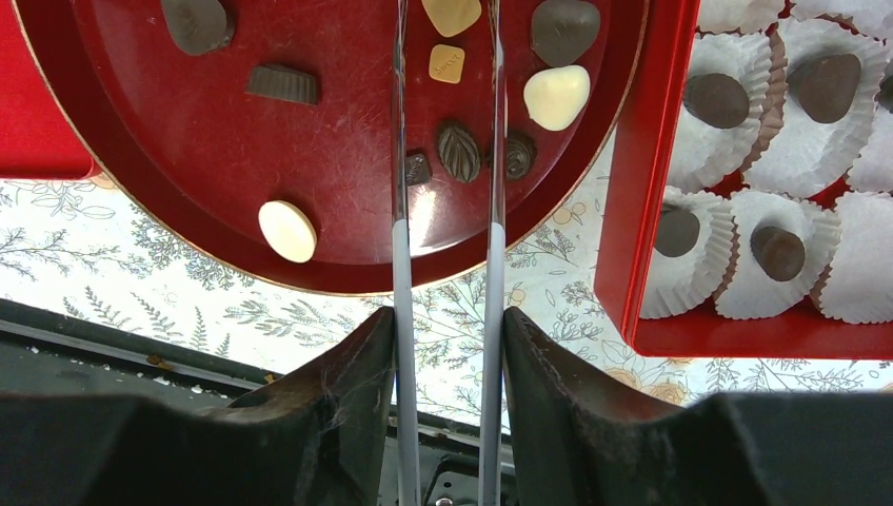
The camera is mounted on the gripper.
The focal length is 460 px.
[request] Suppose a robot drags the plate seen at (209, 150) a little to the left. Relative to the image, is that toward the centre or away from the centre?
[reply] Away from the centre.
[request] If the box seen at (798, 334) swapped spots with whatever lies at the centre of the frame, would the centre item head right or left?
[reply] Right.
